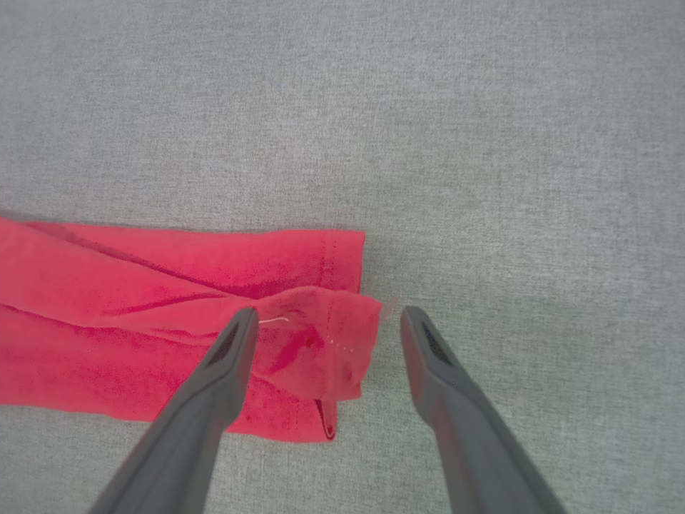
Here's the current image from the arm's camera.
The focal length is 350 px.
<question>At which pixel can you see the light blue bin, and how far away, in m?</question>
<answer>not in view</answer>
